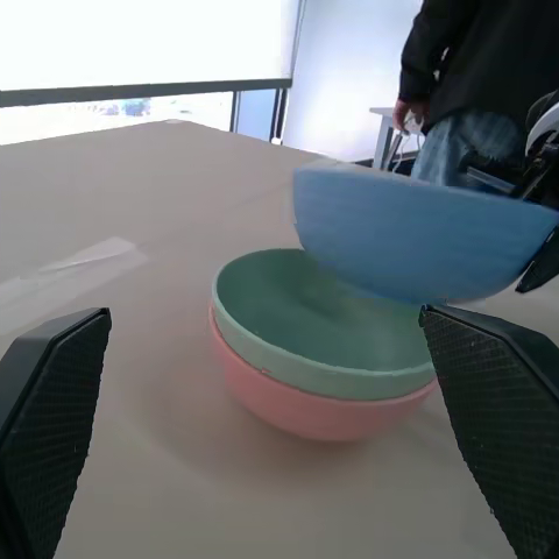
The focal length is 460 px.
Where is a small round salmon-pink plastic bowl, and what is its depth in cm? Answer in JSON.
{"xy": [309, 416], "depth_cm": 22.0}
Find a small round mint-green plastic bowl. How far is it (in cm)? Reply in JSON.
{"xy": [326, 338], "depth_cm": 30.1}
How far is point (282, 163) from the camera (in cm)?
74.8
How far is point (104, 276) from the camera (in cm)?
38.5
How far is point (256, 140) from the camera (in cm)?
86.9
